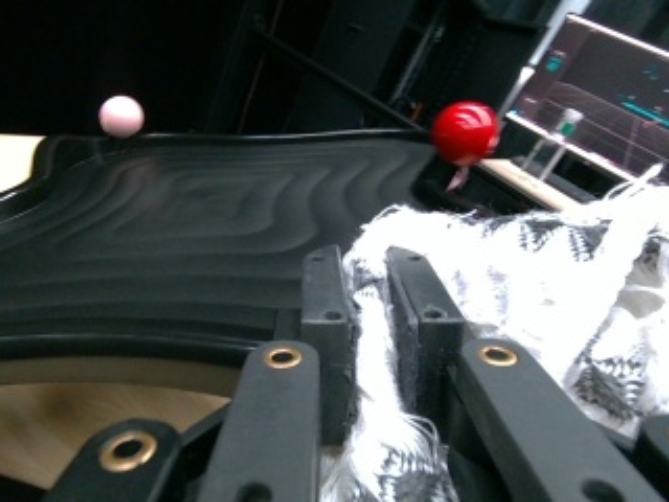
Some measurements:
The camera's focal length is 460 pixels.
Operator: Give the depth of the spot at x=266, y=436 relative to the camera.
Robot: I'd say 54 millimetres.
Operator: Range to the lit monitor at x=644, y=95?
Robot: Roughly 1311 millimetres.
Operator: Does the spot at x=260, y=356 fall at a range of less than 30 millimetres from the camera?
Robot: No
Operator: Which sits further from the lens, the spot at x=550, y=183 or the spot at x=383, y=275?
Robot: I think the spot at x=550, y=183.
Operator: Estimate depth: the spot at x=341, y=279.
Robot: I'd say 93 millimetres.
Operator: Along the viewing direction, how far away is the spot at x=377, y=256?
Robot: Roughly 114 millimetres from the viewpoint.
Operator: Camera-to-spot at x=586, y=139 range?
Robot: Roughly 1406 millimetres from the viewpoint.
